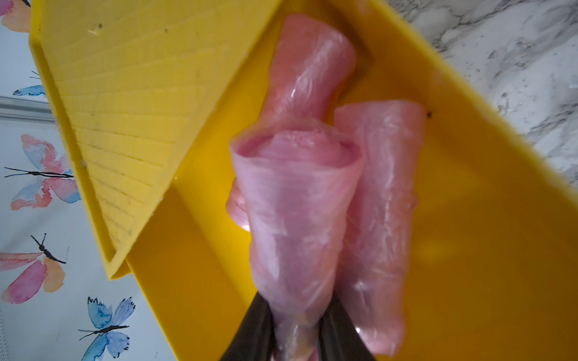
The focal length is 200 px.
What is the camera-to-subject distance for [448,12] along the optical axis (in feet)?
0.658

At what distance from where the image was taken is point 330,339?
6.1cm

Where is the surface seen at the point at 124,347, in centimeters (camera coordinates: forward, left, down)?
(46.8, 38.5, 36.4)

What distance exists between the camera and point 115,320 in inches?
18.34

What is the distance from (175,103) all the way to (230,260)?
0.132m

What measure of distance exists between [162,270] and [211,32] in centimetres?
15.0

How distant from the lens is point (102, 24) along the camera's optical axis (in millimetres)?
103

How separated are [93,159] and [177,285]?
97 millimetres

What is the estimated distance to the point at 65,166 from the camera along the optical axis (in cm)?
45.1

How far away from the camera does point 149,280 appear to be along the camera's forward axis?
0.138 m

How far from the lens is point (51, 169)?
43.4 centimetres

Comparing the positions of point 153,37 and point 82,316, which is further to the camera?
point 82,316

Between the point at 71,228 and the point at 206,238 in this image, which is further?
the point at 71,228

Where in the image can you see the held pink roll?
(297, 218)

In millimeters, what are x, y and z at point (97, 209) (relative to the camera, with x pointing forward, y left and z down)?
(134, 128, 19)

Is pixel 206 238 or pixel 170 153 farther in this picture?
pixel 206 238

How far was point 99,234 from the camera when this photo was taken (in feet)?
0.425

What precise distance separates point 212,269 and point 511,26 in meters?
0.328
